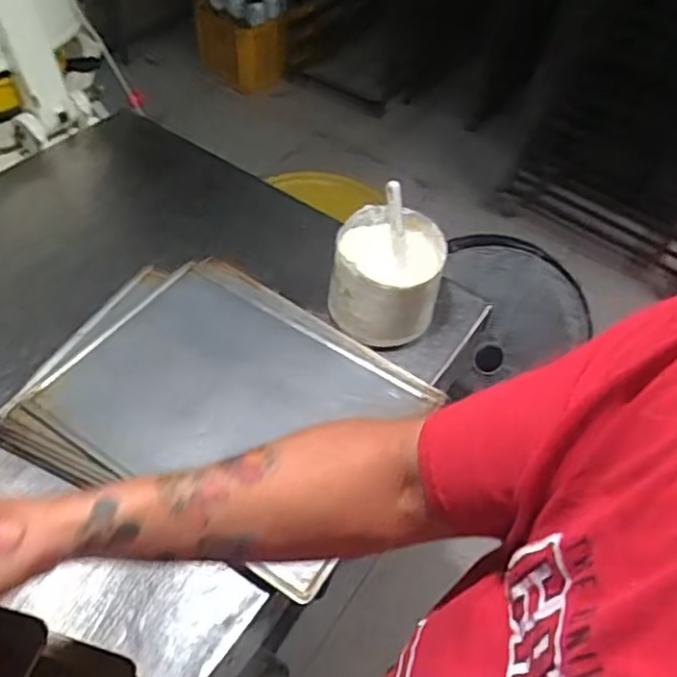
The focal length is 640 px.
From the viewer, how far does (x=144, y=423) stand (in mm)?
821

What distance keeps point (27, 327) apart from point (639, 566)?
944 mm

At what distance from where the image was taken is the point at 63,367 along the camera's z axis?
2.787ft

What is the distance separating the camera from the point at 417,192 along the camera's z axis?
2.341m

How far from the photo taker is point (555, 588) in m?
0.337

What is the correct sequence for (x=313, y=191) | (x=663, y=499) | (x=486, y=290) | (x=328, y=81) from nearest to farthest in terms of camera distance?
1. (x=663, y=499)
2. (x=486, y=290)
3. (x=313, y=191)
4. (x=328, y=81)

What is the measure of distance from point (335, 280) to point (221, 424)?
25.9cm

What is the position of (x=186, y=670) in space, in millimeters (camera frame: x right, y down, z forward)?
(-158, 344, 658)

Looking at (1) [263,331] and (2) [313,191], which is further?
(2) [313,191]

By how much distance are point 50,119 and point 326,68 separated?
1800 millimetres

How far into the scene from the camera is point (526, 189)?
2447mm

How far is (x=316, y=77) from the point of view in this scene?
268.2 cm

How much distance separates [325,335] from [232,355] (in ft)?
0.451

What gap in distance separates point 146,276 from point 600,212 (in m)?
1.954

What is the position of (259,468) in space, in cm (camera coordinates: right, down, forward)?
(-5.4, 8.8, 42.9)

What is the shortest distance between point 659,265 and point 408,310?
1.804m

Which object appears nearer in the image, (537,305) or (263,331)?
(263,331)

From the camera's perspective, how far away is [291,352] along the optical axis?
904 mm

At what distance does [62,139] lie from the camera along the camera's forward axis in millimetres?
1171

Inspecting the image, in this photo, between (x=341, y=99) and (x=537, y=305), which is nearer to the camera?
(x=537, y=305)

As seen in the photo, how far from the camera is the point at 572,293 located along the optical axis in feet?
4.869

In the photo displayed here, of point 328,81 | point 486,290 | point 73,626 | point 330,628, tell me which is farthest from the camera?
point 328,81

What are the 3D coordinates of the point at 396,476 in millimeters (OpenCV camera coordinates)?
(40, 94, 433)
